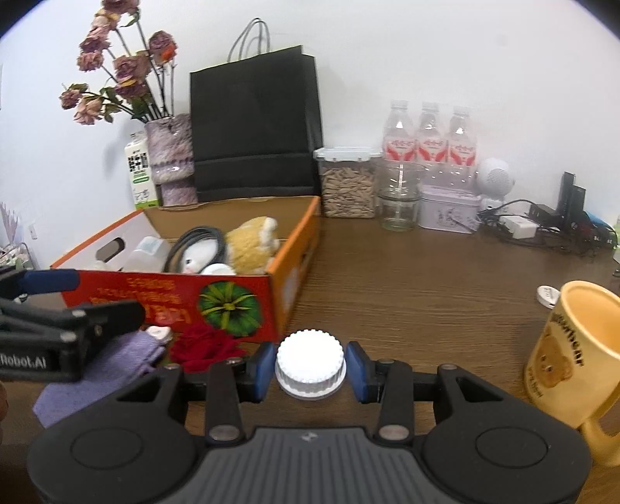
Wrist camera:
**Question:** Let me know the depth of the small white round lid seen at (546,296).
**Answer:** 0.262 m

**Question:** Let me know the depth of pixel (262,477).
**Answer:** 0.043 m

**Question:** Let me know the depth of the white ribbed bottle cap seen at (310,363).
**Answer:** 0.136 m

